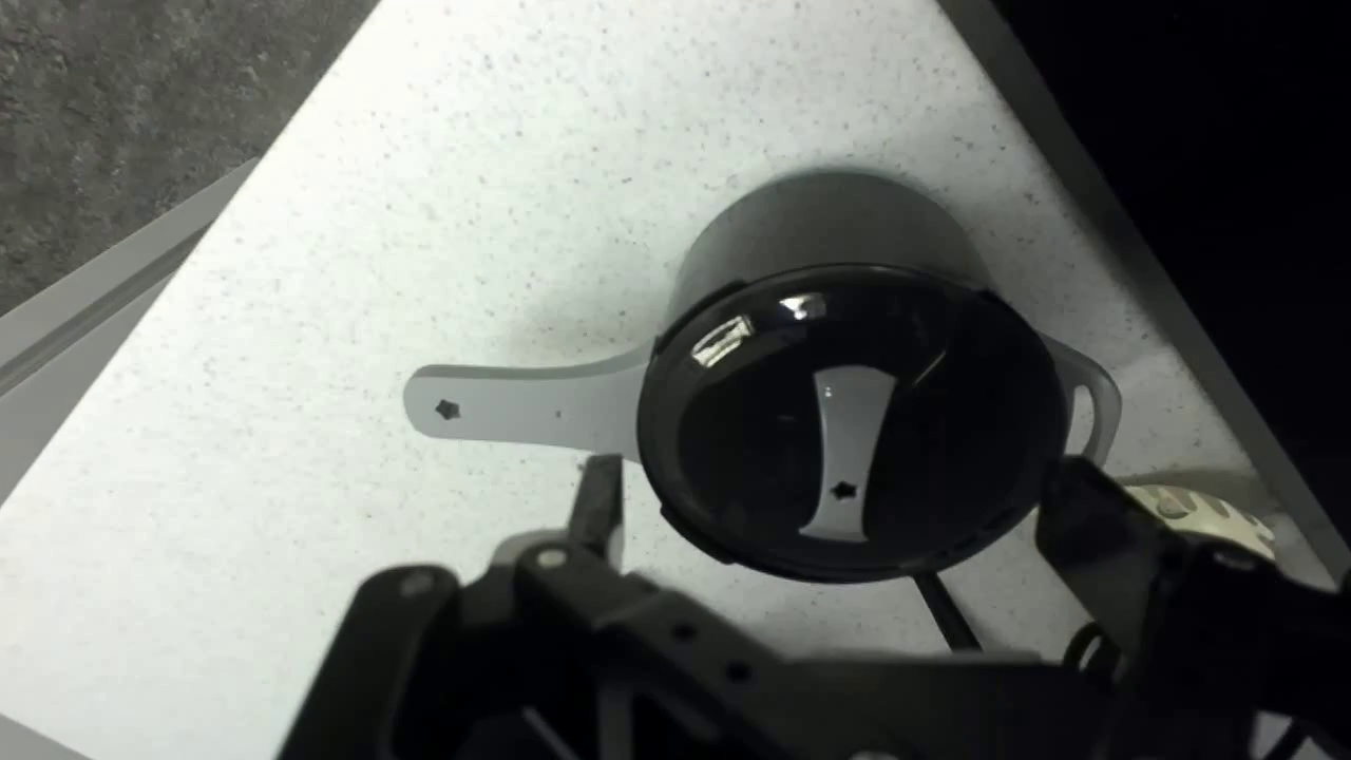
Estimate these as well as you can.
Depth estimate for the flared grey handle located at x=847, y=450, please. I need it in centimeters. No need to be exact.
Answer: 20 centimeters.
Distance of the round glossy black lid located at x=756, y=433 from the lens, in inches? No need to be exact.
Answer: 8 inches.
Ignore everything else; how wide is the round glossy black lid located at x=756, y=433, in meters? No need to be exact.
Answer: 0.11 meters.
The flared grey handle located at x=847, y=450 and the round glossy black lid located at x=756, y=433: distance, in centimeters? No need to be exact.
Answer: 2 centimeters.
